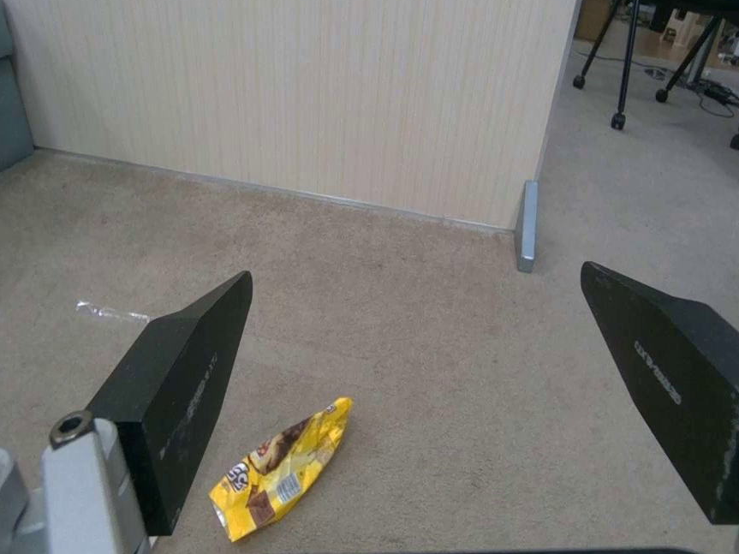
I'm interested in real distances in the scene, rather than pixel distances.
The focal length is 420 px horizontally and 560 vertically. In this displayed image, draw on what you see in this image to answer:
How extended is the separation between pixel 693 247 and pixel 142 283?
1358 millimetres

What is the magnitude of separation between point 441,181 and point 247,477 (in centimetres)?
70.9

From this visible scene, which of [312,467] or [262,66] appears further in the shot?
[262,66]

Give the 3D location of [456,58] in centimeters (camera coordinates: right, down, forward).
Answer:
(19.2, -36.0, 90.2)

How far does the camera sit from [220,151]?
1.070 m

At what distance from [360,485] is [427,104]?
0.659 metres

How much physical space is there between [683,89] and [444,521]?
2892 millimetres

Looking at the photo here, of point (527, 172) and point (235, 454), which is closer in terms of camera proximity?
point (235, 454)

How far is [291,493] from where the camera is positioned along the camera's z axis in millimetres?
528

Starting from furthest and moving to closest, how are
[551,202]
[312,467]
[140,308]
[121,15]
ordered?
[551,202] > [121,15] > [140,308] > [312,467]

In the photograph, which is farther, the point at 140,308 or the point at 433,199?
the point at 433,199

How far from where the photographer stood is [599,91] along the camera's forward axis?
217.1cm

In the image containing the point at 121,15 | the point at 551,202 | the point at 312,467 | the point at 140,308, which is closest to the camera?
the point at 312,467

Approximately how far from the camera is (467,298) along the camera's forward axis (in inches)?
33.82

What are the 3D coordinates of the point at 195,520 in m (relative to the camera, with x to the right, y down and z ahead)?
(-0.211, 0.222, 0.510)

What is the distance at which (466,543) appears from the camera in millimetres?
520

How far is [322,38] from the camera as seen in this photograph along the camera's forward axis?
0.909 metres

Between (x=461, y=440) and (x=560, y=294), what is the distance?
0.425 m

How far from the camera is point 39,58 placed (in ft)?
3.353

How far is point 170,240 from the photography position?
901 mm

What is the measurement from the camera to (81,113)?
1071 mm

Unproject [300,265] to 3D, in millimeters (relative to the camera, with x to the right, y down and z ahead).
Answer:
(-144, -18, 881)

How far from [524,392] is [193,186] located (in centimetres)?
86.3
